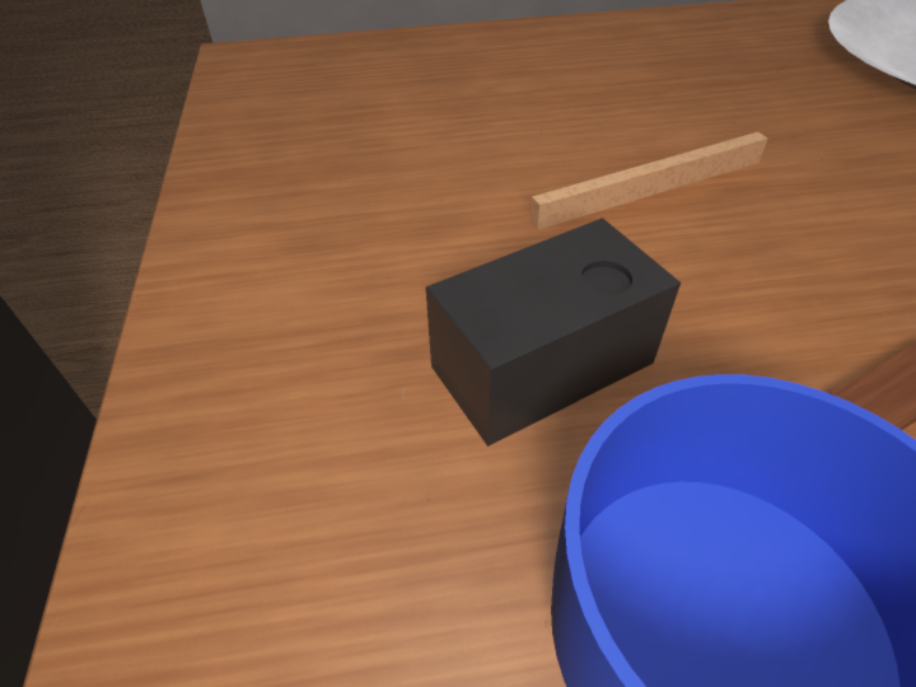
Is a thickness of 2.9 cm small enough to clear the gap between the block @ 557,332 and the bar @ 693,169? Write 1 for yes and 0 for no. 1
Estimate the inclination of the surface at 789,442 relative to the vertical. 1 degree
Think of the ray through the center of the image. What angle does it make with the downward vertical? 42 degrees
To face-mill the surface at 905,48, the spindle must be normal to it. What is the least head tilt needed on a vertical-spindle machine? 0 degrees
